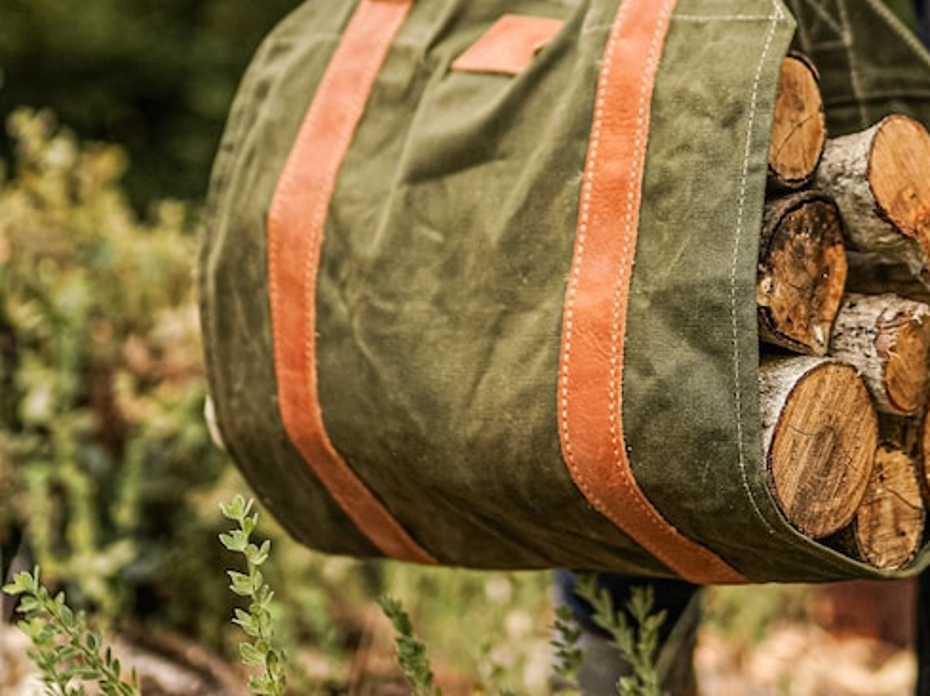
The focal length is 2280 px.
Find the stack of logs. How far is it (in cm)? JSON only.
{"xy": [883, 318], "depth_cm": 121.0}
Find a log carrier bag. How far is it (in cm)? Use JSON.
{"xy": [542, 225], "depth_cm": 121.3}
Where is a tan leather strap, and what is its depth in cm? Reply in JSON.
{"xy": [619, 206], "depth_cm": 118.2}
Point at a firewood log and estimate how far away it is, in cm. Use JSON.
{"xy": [892, 208], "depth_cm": 120.2}
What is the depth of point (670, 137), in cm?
118.0
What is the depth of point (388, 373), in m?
1.26
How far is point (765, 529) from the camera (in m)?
1.13
